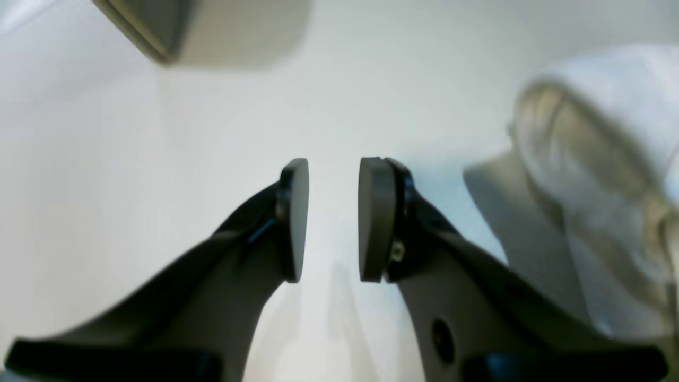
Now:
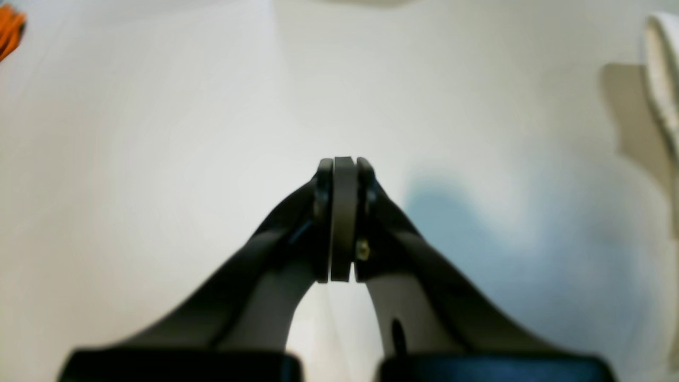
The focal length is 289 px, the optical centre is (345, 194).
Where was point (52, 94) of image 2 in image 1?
out of view
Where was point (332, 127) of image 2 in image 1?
[209, 216]
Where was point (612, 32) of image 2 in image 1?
[445, 86]
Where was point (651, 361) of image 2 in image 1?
out of view
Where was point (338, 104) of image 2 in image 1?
[213, 191]
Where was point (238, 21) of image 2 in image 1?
[116, 115]
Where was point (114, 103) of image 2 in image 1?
out of view
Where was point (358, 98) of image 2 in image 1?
[232, 182]
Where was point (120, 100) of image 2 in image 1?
out of view
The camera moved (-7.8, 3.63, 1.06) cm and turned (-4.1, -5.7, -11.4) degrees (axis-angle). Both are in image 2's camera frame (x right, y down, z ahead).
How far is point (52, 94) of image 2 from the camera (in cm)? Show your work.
In image 1: out of view, so can't triangulate
Depth ≈ 34.3 cm
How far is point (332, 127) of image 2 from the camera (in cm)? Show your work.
In image 1: (209, 216)
Lens distortion: small
With the camera's turn undone = (209, 216) rotated by (4.1, 5.7, 11.4) degrees = (243, 172)
Disparity in x = 243 - 332 = -89 px
Pixels from centre = 243 - 345 = -102 px
Depth = (focal length × move right - pixels from centre × move ahead) / disparity = (289 × (-7.8) - (-102) × 1.06) / (-89) = (-2254.2 - (-108.12)) / (-89) = -2146.08 / (-89) = 24.1 cm
